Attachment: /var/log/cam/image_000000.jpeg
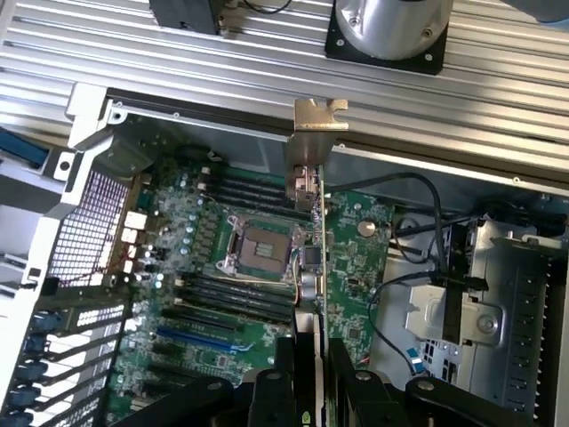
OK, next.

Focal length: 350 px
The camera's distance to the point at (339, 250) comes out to 16.3 inches.
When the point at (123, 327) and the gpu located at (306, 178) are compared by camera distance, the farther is the point at (123, 327).
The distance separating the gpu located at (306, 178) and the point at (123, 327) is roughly 14.2 inches.
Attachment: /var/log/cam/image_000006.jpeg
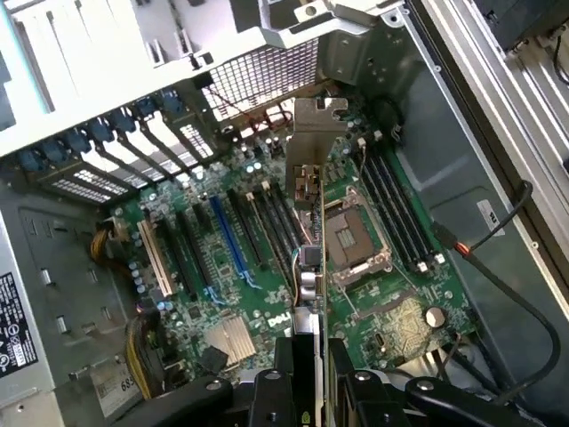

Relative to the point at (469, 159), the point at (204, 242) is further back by 5.2 inches.
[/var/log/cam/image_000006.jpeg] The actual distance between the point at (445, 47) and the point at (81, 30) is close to 17.7 inches.
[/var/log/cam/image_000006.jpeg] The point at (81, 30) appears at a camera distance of 17.8 inches.
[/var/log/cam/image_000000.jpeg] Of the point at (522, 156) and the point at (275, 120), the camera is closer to the point at (275, 120).
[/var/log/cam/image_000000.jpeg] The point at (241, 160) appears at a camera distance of 15.9 inches.
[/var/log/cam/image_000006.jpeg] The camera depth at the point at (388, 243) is 14.9 inches.
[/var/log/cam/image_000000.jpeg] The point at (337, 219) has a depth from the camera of 16.5 inches.
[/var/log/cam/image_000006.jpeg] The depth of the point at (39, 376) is 9.0 inches.
